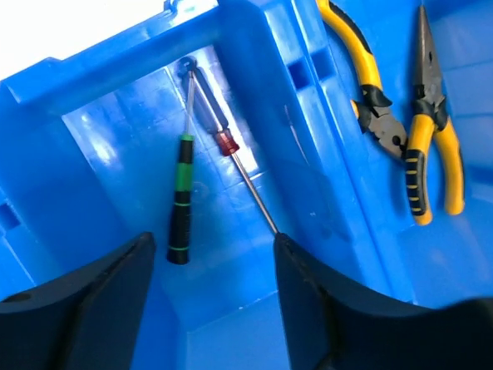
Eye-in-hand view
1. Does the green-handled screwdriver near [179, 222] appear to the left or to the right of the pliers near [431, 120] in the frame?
left
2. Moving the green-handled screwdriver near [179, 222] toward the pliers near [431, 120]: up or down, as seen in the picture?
up
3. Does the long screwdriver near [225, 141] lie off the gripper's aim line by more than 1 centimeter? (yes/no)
yes
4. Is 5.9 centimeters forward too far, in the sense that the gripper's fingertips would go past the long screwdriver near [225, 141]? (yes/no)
no
